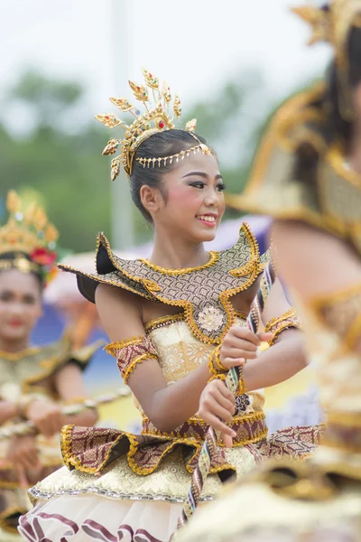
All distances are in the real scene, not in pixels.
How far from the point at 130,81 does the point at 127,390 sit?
3.25m

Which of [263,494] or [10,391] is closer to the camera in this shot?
[263,494]

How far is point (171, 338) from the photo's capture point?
21.0ft

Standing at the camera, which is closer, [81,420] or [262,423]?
[262,423]

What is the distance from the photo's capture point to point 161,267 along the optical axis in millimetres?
6789

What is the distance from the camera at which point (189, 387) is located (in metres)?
5.80

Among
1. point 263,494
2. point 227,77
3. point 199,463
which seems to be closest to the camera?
point 263,494

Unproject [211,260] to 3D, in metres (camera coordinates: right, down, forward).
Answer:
(0.11, -0.04, 6.87)

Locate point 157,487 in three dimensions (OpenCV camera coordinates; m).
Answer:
(-0.07, 0.66, 5.83)

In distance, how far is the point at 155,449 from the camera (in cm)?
610

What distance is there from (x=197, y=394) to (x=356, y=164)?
217cm

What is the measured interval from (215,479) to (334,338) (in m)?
2.31

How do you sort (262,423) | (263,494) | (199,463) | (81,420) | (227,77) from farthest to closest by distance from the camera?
(227,77) → (81,420) → (262,423) → (199,463) → (263,494)

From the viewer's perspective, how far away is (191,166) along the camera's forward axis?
22.2 feet

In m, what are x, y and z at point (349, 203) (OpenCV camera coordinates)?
(0.32, -0.13, 3.61)

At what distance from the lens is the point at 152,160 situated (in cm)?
700

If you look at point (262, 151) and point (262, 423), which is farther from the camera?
point (262, 423)

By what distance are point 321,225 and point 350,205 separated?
0.07 meters

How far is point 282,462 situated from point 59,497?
2.71 m

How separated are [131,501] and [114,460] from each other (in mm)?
267

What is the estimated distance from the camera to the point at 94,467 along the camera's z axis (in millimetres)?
6156

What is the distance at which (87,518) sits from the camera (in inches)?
231

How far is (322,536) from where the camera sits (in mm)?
3084
